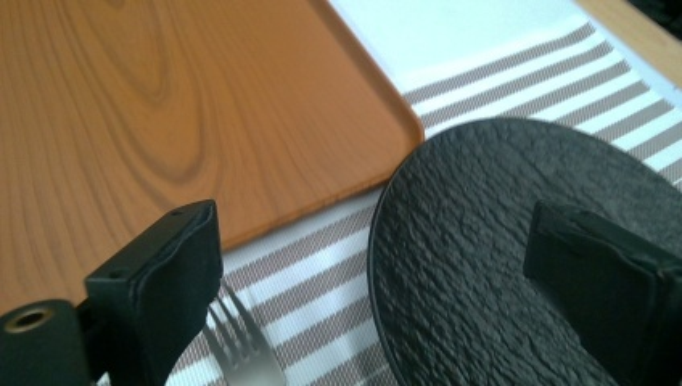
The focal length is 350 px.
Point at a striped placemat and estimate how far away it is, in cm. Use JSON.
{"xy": [560, 79], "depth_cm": 28.5}
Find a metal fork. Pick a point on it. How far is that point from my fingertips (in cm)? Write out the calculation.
Where the fingertips would meet: at (368, 213), depth: about 11.2 cm
Metal fork: at (245, 356), depth: about 16.9 cm
Ahead = object depth - fingertip depth = 16.9 - 11.2 = 5.7 cm
Right of the fingertips: about -5.5 cm
Down from the fingertips: about 7.3 cm
Total distance = sqrt(ahead^2 + right^2 + down^2) = sqrt(5.7^2 + (-5.5)^2 + 7.3^2) = 10.8 cm
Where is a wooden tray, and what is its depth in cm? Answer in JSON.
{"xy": [179, 102], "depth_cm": 23.6}
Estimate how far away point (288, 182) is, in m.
0.21
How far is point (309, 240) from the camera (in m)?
0.20
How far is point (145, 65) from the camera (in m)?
0.25
